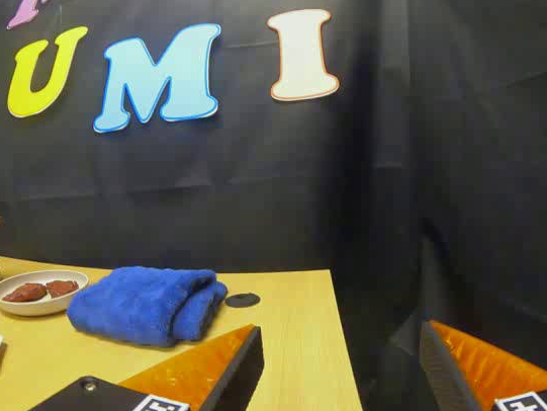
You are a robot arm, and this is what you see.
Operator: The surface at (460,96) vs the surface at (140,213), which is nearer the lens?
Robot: The surface at (460,96).
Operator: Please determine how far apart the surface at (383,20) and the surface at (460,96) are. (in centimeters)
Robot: 22.7 cm.
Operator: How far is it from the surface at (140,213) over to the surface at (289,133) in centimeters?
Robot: 40.2 cm.
